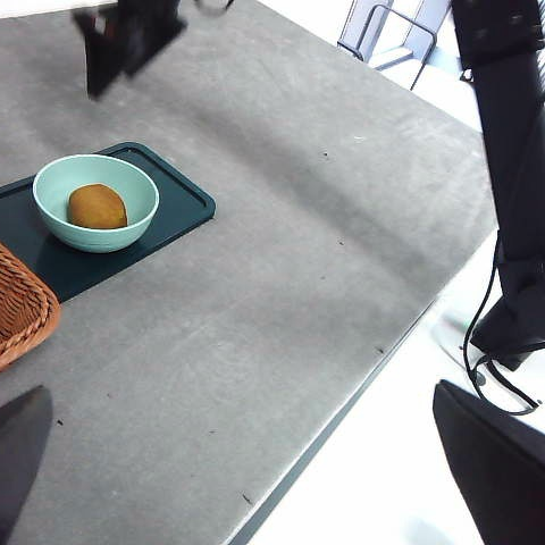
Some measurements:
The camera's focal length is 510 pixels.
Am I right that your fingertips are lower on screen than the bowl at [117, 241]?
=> yes
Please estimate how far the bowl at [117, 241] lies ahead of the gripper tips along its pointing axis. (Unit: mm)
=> 378
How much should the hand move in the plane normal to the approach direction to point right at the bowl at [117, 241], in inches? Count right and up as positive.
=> [-5.0, -3.0]
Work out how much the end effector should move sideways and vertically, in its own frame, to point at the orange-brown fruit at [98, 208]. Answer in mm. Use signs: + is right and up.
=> [-148, -48]
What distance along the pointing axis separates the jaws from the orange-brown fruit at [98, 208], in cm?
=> 40.1
